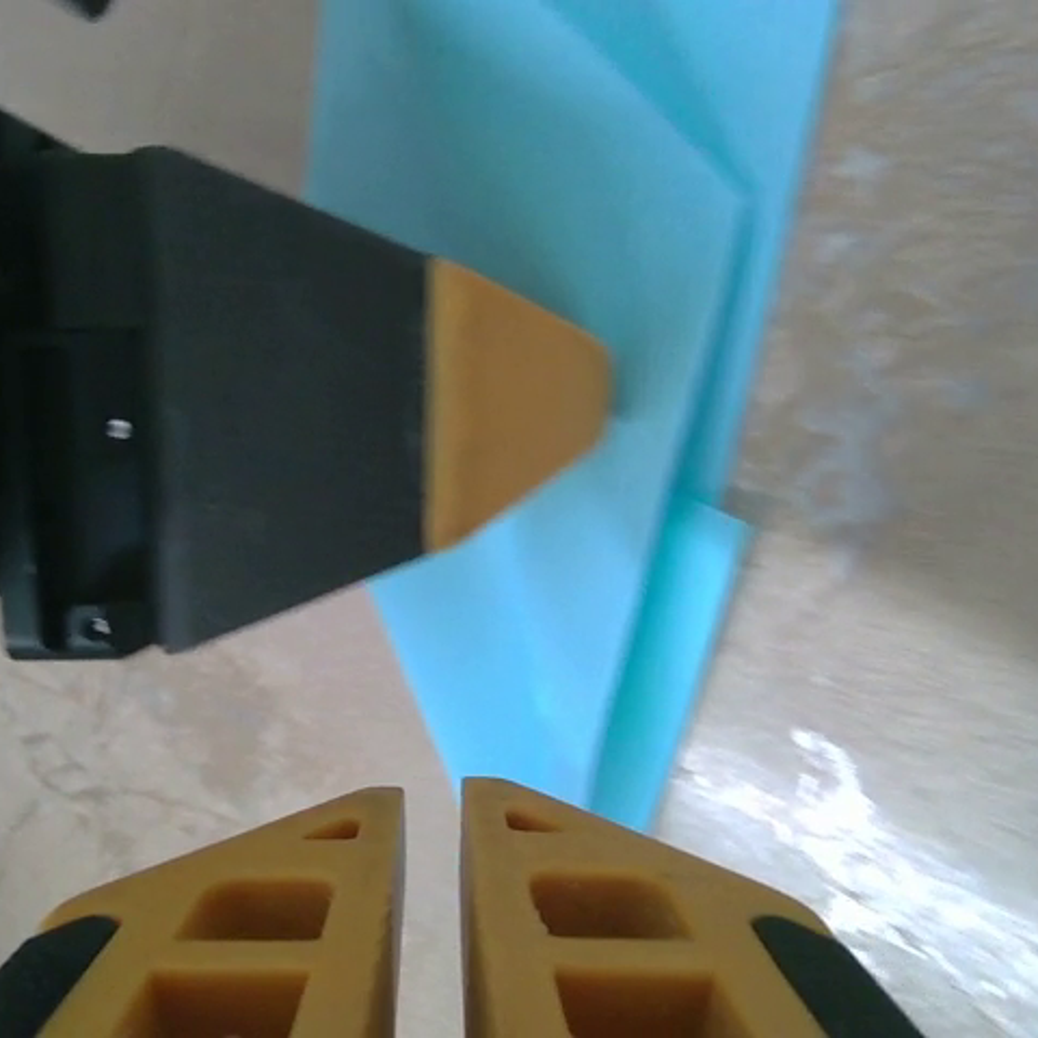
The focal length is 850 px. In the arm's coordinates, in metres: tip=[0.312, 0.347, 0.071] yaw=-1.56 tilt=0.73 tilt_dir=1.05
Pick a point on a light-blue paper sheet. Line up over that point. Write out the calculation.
Light-blue paper sheet: pixel (600, 152)
Spot straight below the gripper: (656, 684)
Gap right in the picture ≈ -0.010 m
Gap up in the picture ≈ 0.084 m
Picture right, in the arm's axes = (cos(yaw), sin(yaw)) = (cos(-1.56), sin(-1.56)) = (0.011, -1.000)
Picture up, in the arm's axes = (-sin(yaw), cos(yaw)) = (1.000, 0.011)
Move = gap right × picture right + gap up × picture up = -0.010 × (0.011, -1.000) + 0.084 × (1.000, 0.011) = (0.084, 0.011) m
Goal = tip + move = (0.312, 0.347) + (0.084, 0.011) = (0.396, 0.358) m
Length of the move = √(0.084² + 0.011²) = 0.085 m
Lined up already (within 0.02 m)? 0.085 ≥ 0.02, so no
